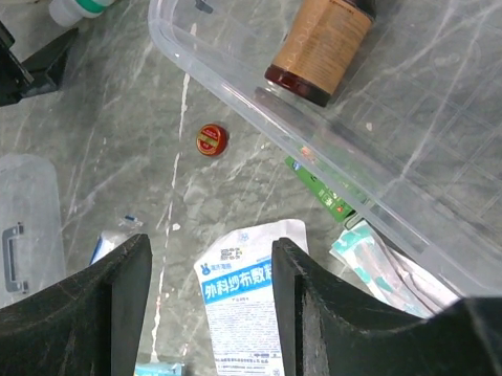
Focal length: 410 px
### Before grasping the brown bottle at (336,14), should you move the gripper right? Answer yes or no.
Yes.

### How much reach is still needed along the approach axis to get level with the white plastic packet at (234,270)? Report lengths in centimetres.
6.5 cm.

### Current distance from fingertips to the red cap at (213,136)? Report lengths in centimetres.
18.9 cm.

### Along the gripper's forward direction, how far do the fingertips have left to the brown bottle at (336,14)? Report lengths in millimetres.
146 mm.

